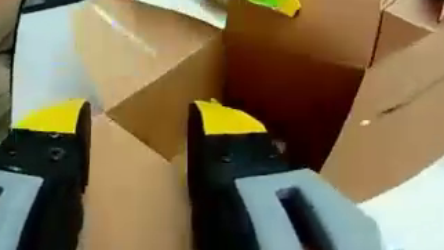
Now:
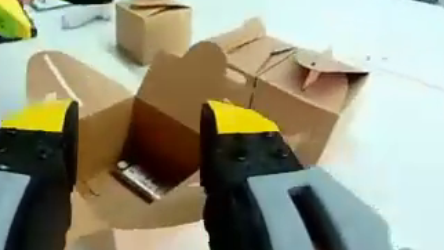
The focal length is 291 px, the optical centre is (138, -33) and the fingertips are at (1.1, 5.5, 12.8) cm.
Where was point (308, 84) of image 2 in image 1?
out of view
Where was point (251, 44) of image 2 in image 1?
out of view
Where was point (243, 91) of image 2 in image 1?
[370, 25]
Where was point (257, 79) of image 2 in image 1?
[384, 12]
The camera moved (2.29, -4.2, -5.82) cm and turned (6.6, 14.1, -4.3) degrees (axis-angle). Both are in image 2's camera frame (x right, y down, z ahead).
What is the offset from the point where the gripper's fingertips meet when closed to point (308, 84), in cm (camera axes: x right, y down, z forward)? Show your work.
Match in image 1: out of view, so can't triangulate
Depth: about 21.8 cm
Right of the camera: about 15.5 cm
Down from the camera: about 10.8 cm
Offset = (right, down, depth) - fingertips = (15.5, 10.8, 21.8) - (1.1, 5.5, 12.8) = (14.4, 5.3, 9.0) cm
Would closing now pinch that exact spot? no
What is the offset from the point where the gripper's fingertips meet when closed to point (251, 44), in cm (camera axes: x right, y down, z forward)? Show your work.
Match in image 1: out of view, so can't triangulate
Depth: about 31.1 cm
Right of the camera: about 13.1 cm
Down from the camera: about 9.0 cm
Offset = (right, down, depth) - fingertips = (13.1, 9.0, 31.1) - (1.1, 5.5, 12.8) = (12.0, 3.5, 18.3) cm
Would closing now pinch that exact spot? no
